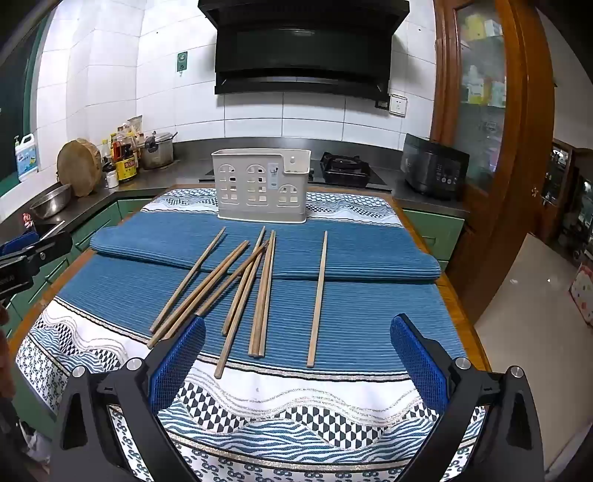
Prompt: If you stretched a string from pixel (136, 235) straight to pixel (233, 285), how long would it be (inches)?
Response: approx. 10.7 in

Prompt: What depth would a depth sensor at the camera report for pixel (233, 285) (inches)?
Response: approx. 12.4 in

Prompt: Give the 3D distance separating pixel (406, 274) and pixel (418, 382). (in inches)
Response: approx. 10.9 in

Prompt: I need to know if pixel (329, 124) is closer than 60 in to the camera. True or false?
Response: true

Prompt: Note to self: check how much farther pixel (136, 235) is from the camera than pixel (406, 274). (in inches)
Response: approx. 3.0 in

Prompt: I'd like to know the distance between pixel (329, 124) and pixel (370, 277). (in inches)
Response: approx. 40.7 in

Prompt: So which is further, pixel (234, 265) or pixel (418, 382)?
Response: pixel (234, 265)

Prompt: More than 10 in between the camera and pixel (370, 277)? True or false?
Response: true

